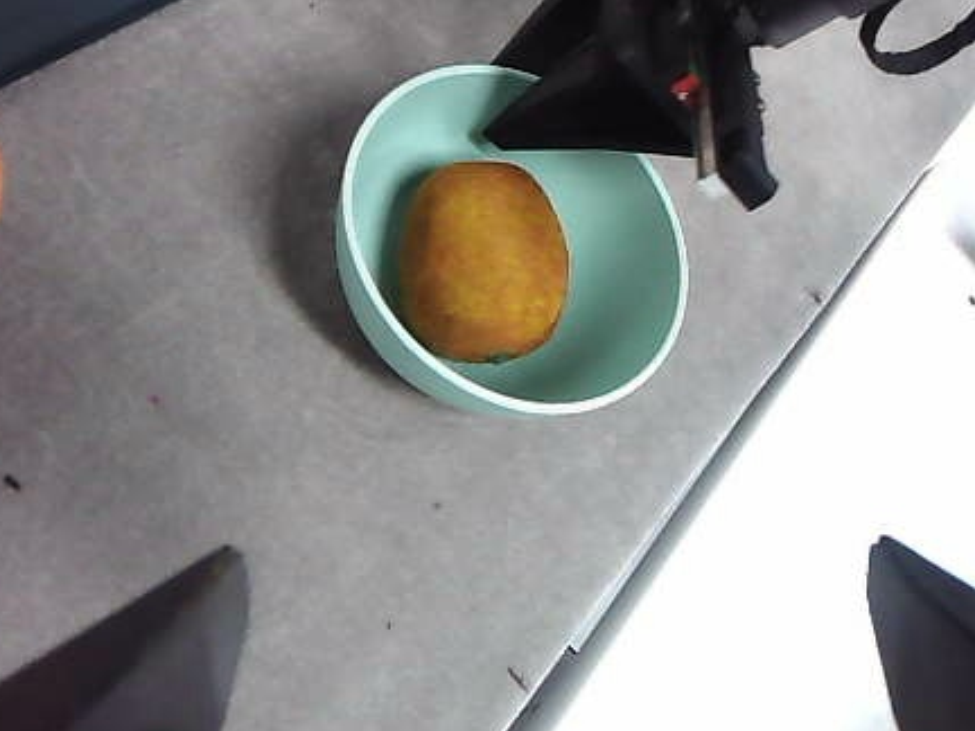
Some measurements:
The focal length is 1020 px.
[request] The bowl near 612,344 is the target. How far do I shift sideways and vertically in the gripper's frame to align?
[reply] 0.016 meters right; 0.057 meters down
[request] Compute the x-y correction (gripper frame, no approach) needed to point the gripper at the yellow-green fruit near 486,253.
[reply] 0.025 meters left; 0.022 meters down
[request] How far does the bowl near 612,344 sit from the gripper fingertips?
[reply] 0.225 meters
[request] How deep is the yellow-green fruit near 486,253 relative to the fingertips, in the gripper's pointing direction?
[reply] 0.207 meters
